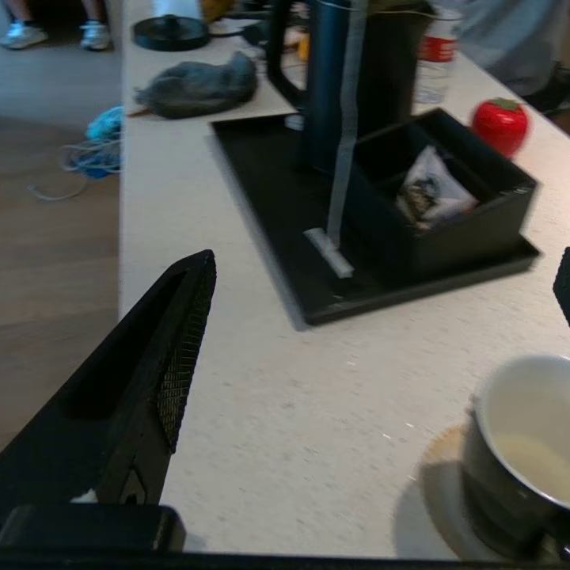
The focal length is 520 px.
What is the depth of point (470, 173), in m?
0.46
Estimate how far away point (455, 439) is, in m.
0.36
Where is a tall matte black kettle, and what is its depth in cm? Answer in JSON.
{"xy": [397, 26], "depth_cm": 49.9}
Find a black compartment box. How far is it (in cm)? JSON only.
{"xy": [475, 238], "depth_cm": 45.4}
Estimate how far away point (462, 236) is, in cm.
44.4
